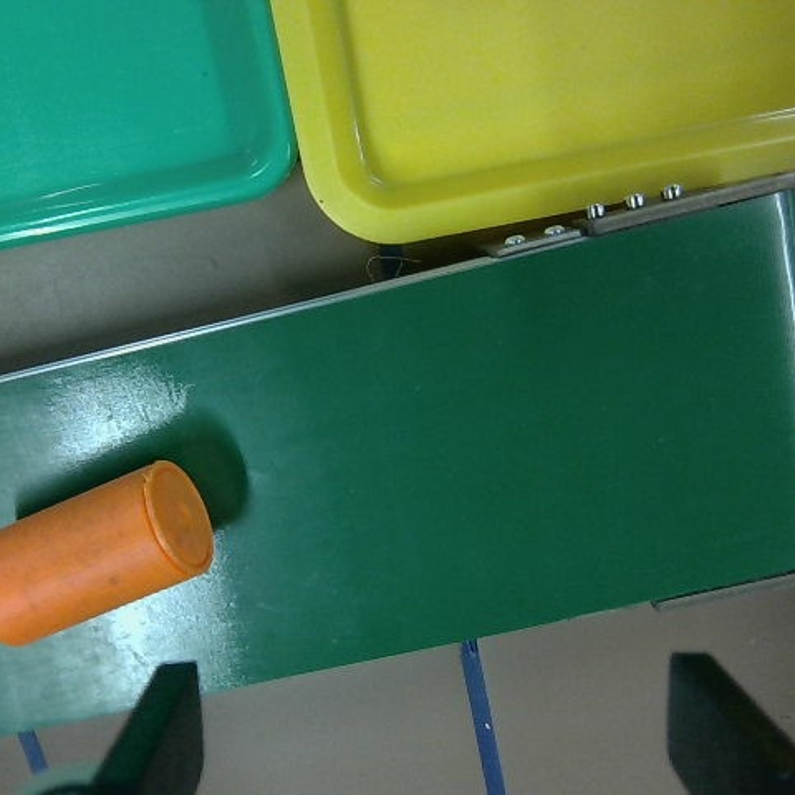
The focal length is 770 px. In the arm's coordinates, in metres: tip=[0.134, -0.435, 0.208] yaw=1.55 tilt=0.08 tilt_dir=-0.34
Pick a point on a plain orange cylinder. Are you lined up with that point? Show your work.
Plain orange cylinder: at (121, 542)
Where the gripper would land: (412, 475)
Offset right in the picture: about -0.105 m
Offset up in the picture: about -0.014 m
Picture right, in the arm's axes = (cos(yaw), sin(yaw)) = (cos(1.55), sin(1.55)) = (0.021, 1.000)
Picture up, in the arm's axes = (-sin(yaw), cos(yaw)) = (-1.000, 0.021)
Move = offset right * picture right + offset up * picture up = -0.105 * (0.021, 1.000) + (-0.014) * (-1.000, 0.021) = (0.012, -0.105) m
New position = tip + move = (0.134, -0.435) + (0.012, -0.105) = (0.146, -0.540) m
Length of the move = sqrt(0.012^2 + (-0.105)^2) = 0.106 m
Lined up (within 0.02 m)? 0.106 >= 0.02, so no
